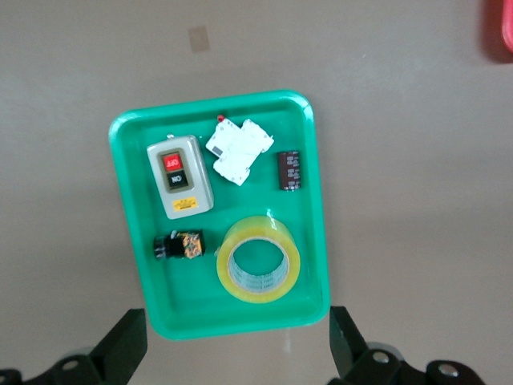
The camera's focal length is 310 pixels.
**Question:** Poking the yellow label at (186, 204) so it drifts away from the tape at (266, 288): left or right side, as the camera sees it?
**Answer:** right

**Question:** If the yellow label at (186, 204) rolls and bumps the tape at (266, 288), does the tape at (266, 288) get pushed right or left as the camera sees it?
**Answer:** right

